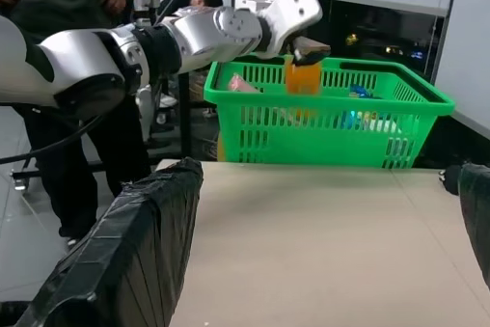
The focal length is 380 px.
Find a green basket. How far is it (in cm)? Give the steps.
Pixel: (272, 125)
Edges: (217, 107), (438, 116)
Size in the image = √((438 − 217)² + (116 − 107)²) = 221 px
Real size ≈ 35.5 cm
Depth = focal length × real size ÷ size in the image = 380 × 35.5 ÷ 221 = 61.0 cm
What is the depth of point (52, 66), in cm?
31.8
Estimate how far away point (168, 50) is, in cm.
39.4
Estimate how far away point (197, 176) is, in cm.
9.7
